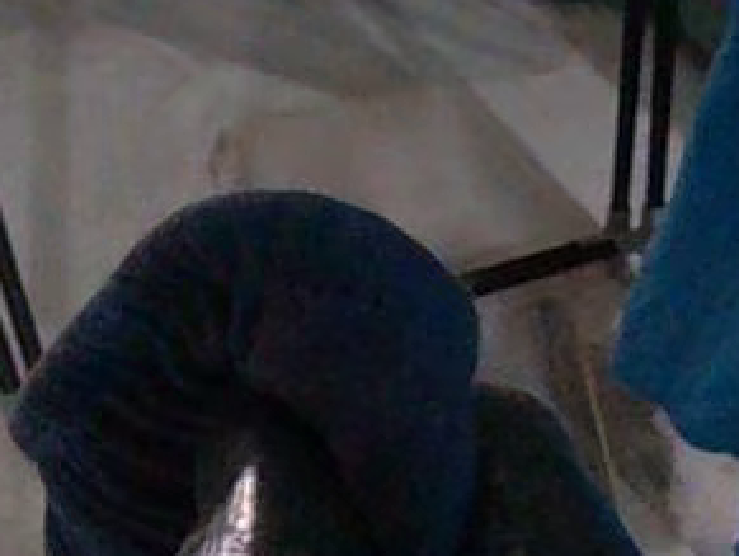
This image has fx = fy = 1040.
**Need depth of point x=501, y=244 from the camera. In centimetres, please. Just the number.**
103.4

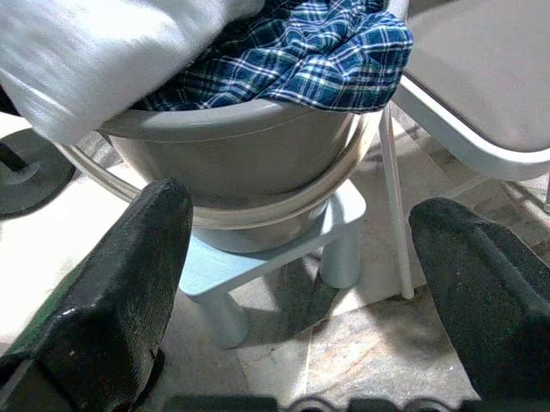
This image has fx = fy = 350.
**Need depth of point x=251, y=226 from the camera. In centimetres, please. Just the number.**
30.5

